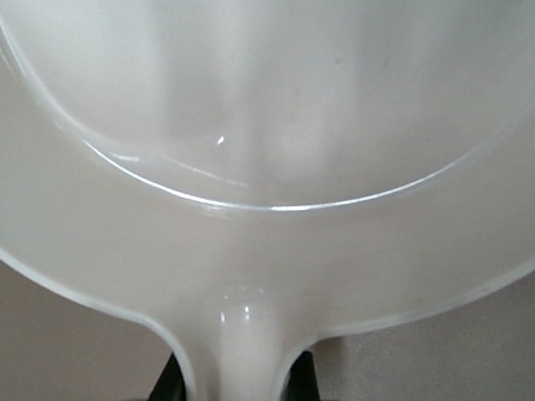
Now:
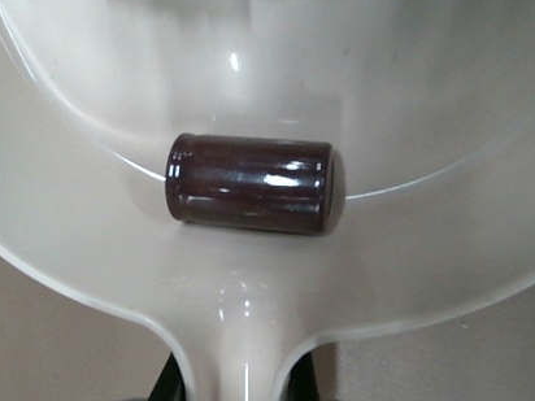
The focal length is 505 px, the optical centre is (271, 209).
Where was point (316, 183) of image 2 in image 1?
moved
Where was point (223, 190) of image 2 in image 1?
moved
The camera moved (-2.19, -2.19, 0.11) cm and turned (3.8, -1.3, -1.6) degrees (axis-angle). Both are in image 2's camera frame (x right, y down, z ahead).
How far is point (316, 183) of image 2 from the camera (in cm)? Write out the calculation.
Same point in image 1: it moved, so can't triangulate
Depth by eye ≈ 16.5 cm
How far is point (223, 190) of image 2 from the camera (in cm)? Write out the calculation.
Same point in image 1: it moved, so can't triangulate
Depth by eye ≈ 17.1 cm
